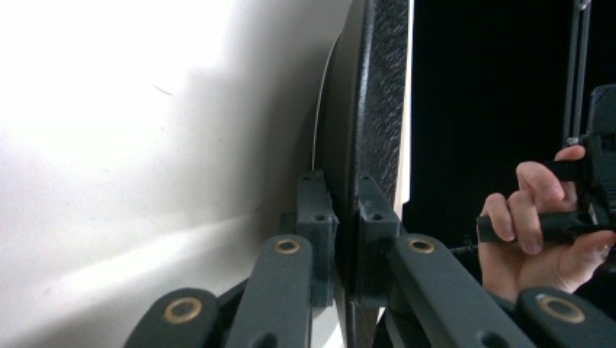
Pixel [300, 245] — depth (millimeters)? The camera is 73 millimeters from pixel [300, 245].
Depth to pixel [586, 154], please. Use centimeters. About 24.8 centimeters from the camera.
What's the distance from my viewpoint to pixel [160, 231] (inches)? Close to 3.1 inches.
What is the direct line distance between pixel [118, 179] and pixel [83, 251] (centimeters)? That's roughly 1.6 centimeters.
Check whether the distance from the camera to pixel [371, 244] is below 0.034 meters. no
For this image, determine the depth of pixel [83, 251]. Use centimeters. About 6.2 centimeters from the camera.
